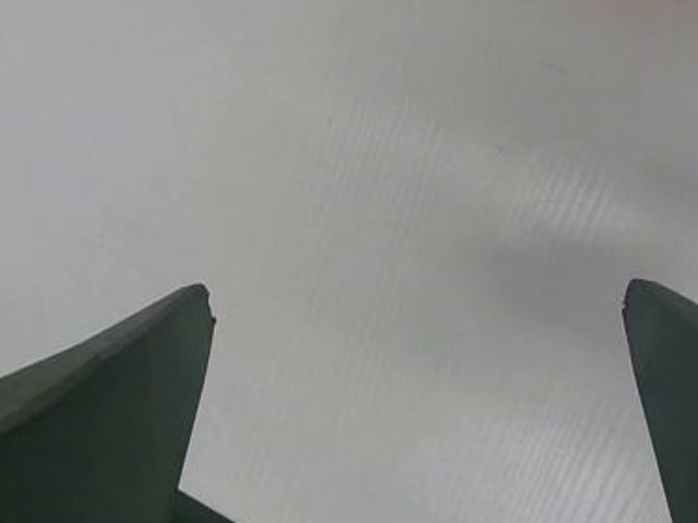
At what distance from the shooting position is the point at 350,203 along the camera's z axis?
352mm

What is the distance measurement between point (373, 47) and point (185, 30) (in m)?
0.107

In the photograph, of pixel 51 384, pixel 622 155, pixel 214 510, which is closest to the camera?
pixel 51 384

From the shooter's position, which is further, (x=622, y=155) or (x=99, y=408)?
(x=622, y=155)

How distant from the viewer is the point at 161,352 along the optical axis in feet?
0.418

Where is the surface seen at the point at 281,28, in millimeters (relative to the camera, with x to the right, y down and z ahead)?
(-33, -117, 363)

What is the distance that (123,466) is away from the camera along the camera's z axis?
11.3 cm

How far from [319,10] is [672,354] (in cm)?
28.3

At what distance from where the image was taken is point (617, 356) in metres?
0.307

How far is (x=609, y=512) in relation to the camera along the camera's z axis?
311mm

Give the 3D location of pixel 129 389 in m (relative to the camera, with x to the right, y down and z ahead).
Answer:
(-0.033, 0.019, 0.115)

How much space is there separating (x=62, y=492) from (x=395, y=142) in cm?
26.7

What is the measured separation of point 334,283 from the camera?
1.174 feet

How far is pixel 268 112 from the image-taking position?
0.368m

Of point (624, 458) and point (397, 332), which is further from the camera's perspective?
point (397, 332)

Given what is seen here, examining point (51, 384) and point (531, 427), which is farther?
point (531, 427)

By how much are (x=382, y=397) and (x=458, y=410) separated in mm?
38

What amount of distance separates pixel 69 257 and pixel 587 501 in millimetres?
299

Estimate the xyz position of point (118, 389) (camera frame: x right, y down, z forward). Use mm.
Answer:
(-33, 18, 110)

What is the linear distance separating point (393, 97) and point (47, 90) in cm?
20.8

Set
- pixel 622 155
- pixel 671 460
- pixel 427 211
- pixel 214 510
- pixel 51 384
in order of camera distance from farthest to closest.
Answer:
pixel 214 510
pixel 427 211
pixel 622 155
pixel 671 460
pixel 51 384

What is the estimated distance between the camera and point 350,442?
358 millimetres

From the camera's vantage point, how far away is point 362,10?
346mm
